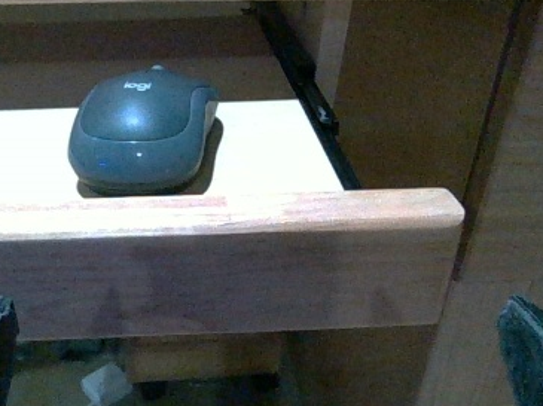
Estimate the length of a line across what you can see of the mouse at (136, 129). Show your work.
True size ~ 5.7 cm
Opposite edges: (72, 129), (210, 129)
Apparent size = 210 - 72 = 138 px
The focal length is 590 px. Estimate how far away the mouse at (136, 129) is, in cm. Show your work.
Distance from the camera = focal length * true size / apparent size = 590 * 5.7 / 138 = 24.4 cm
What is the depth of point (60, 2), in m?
0.298
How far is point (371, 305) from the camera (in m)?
0.215
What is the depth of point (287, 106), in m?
0.324
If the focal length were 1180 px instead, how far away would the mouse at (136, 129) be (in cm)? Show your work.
Distance from the camera = focal length * true size / apparent size = 1180 * 5.7 / 138 = 48.7 cm
